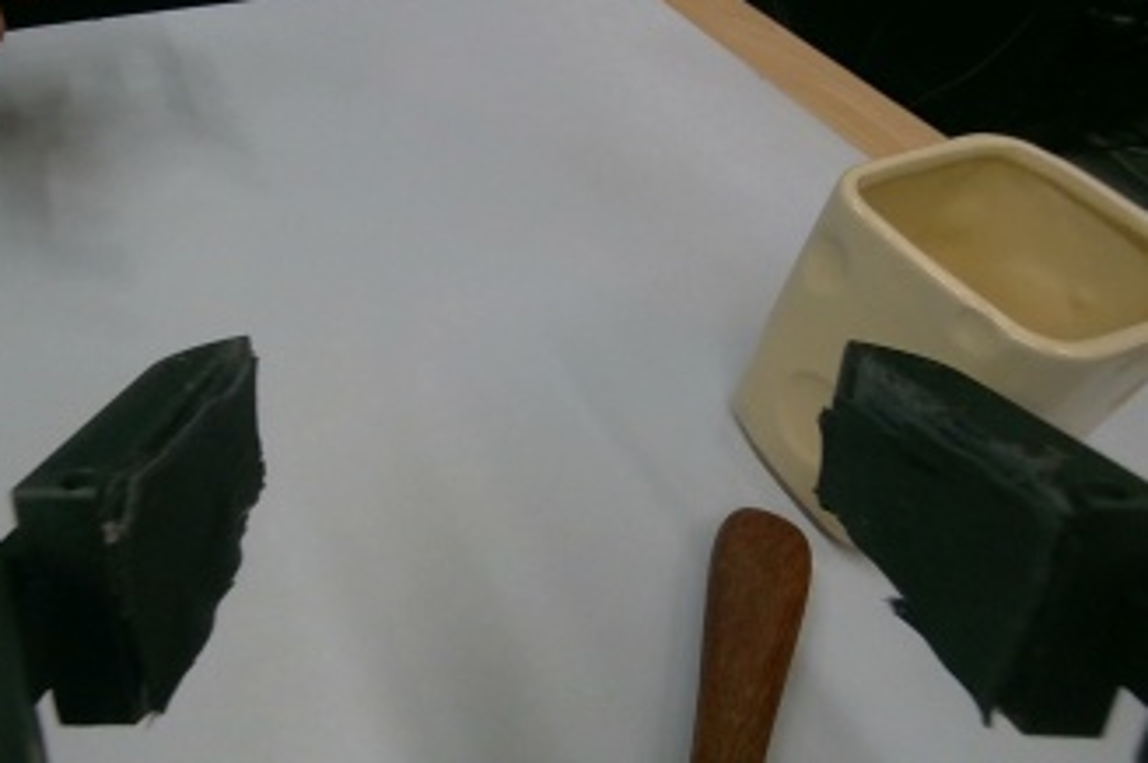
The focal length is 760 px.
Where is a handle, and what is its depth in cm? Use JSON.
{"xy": [761, 551], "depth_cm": 23.7}
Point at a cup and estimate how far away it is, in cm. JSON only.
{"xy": [981, 264], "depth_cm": 25.4}
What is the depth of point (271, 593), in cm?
23.9
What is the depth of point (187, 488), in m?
0.073
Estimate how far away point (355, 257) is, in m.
0.345
